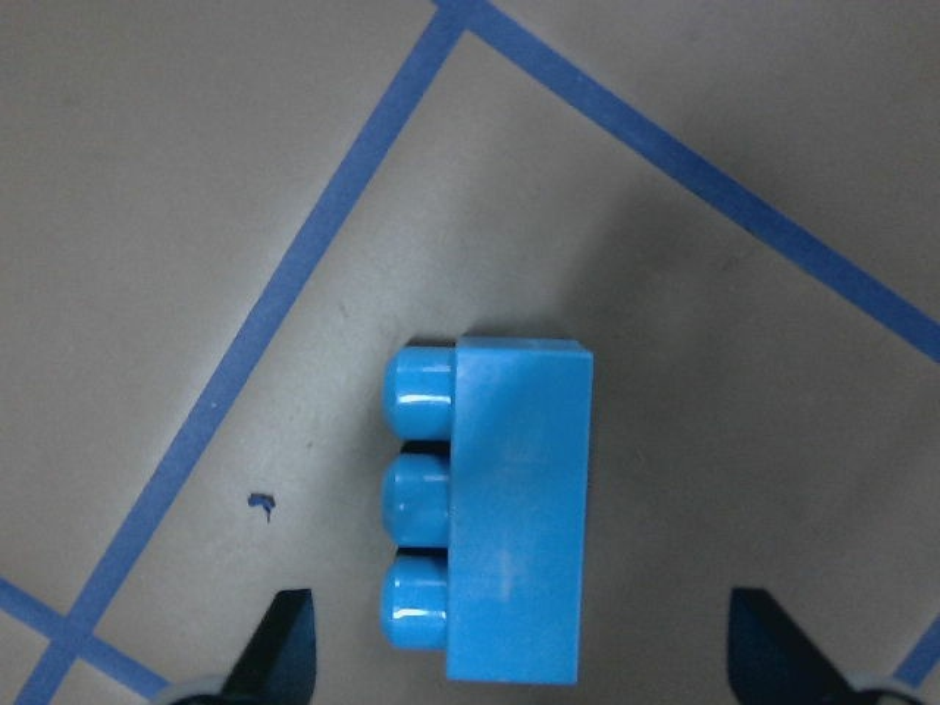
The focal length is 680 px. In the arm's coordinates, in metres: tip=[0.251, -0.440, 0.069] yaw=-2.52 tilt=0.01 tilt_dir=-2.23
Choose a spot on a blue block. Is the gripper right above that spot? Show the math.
Blue block: at (497, 505)
Going straight down, the gripper lands at: (519, 553)
Error right in the image ~ -0.006 m
Error up in the image ~ 0.014 m
Image right, in the arm's axes = (cos(yaw), sin(yaw)) = (cos(-2.52), sin(-2.52)) = (-0.813, -0.582)
Image up, in the arm's axes = (-sin(yaw), cos(yaw)) = (0.582, -0.813)
Move = error right * image right + error up * image up = -0.006 * (-0.813, -0.582) + 0.014 * (0.582, -0.813) = (0.013, -0.008) m
Goal = tip + move = (0.251, -0.440) + (0.013, -0.008) = (0.264, -0.448) m
Length of the move = sqrt(0.013**2 + (-0.008)**2) = 0.015 m
Lined up (within 0.02 m)? 0.015 < 0.02, so yes
